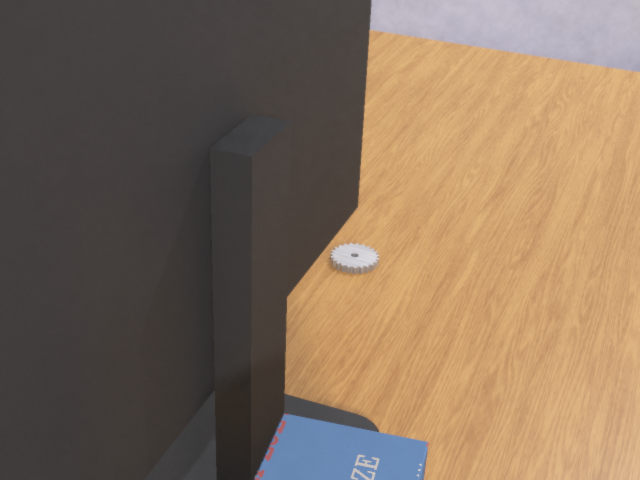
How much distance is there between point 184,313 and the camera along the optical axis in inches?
20.82

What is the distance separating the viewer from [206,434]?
71.1 cm

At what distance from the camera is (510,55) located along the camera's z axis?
156.2 centimetres

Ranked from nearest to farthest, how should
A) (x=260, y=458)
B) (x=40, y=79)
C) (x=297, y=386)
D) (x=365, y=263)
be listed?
(x=40, y=79)
(x=260, y=458)
(x=297, y=386)
(x=365, y=263)

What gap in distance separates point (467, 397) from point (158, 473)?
26.1 centimetres

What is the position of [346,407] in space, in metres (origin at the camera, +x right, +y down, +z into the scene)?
(0.021, 0.135, 0.760)

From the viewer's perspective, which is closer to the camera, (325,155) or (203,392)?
(203,392)

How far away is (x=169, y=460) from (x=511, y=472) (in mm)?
253

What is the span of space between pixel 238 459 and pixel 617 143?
2.720ft

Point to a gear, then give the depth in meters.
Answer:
[354,258], 0.952 meters

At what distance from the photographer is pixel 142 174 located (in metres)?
0.450

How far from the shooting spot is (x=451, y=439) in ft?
2.401

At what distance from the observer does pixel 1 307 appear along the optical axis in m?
0.367

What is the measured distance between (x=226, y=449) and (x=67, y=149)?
28.8 cm

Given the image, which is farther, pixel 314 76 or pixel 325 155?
pixel 325 155

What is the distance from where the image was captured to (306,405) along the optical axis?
745 millimetres

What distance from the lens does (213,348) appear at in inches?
22.83

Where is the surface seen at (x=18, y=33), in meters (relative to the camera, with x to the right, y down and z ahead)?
(-0.109, -0.075, 0.342)
